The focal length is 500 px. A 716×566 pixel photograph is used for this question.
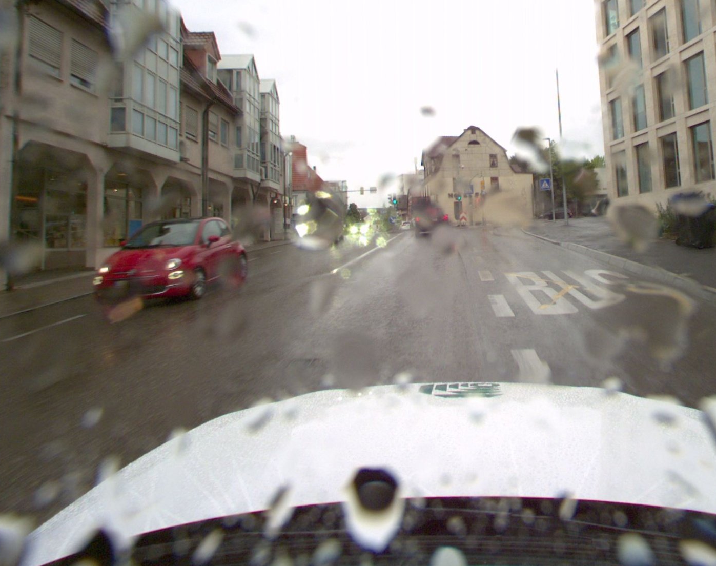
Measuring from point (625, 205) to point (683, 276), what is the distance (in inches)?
1069

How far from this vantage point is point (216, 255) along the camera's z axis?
10551mm

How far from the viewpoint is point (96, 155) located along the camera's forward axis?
50.5 feet

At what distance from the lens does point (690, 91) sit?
922 inches

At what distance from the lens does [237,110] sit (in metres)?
25.0

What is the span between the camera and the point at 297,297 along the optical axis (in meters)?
8.85

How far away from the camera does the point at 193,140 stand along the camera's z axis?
21.1 metres

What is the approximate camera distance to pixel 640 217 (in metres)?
29.2

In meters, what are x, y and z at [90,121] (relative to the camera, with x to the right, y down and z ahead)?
(-7.25, -4.52, 14.85)

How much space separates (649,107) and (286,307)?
28.8 metres

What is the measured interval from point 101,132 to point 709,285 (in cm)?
1570

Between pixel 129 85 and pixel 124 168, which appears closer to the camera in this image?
pixel 129 85

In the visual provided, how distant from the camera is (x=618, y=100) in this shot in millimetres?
30870

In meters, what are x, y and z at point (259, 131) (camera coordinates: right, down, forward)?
(-5.18, -8.14, 27.34)

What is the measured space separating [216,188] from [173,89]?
9.25 m

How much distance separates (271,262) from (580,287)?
10.4 metres

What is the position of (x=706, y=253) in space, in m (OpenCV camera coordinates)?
(7.44, -0.53, 9.52)

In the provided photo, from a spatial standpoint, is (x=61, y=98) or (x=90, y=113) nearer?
(x=61, y=98)

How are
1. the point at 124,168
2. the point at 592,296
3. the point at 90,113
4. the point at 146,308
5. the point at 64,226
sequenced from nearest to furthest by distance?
the point at 592,296
the point at 146,308
the point at 90,113
the point at 124,168
the point at 64,226

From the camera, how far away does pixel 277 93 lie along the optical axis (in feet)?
101

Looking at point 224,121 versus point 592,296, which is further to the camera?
point 224,121

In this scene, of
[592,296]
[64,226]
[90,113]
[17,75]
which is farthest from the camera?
[64,226]

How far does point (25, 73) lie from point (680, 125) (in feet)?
92.9
